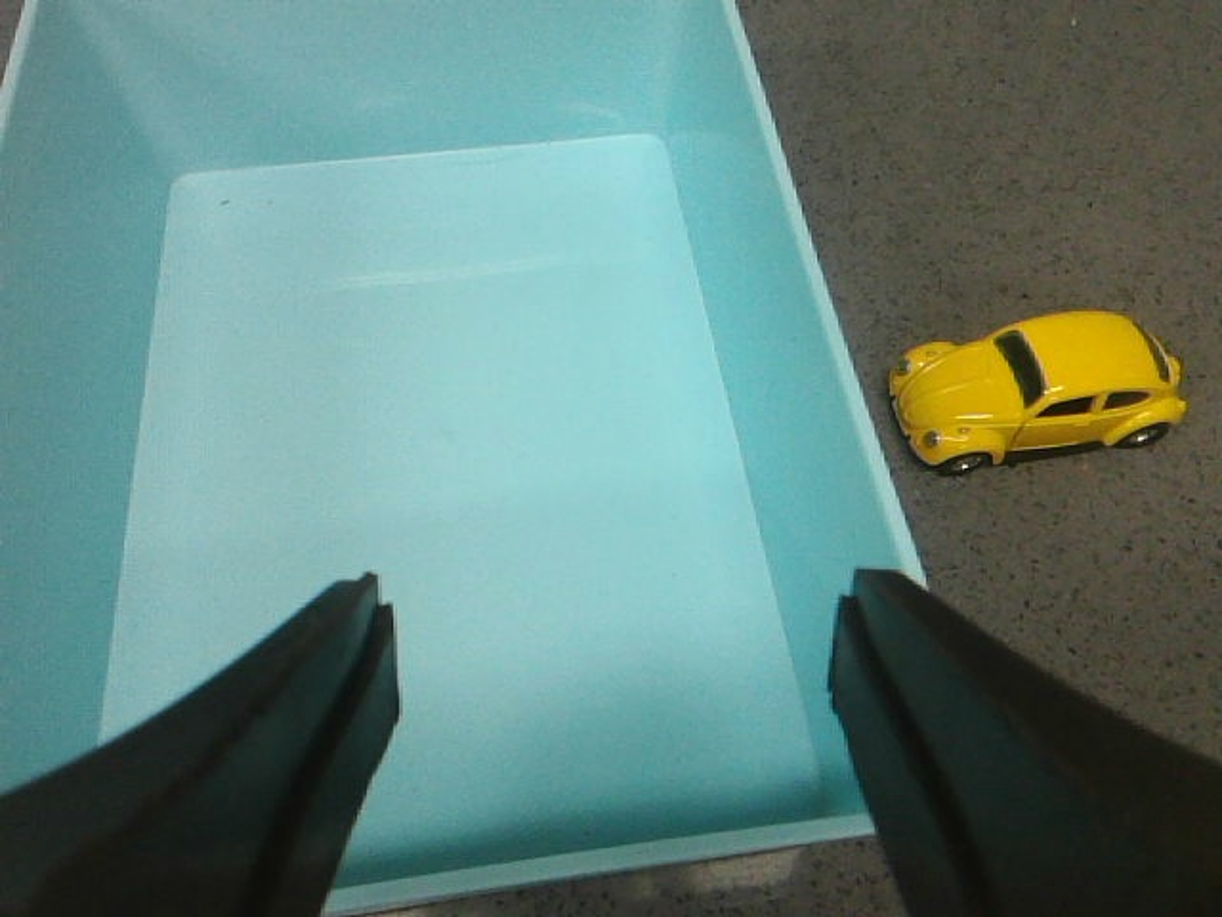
- Please report the distance between the lens and the blue box.
- Approx. 37.6 centimeters
- From this photo, how wide is the yellow beetle?
- Approx. 4.7 centimeters
- The blue box at <434, 297> to the yellow beetle at <1058, 381>, how far?
- Approx. 23.2 centimeters
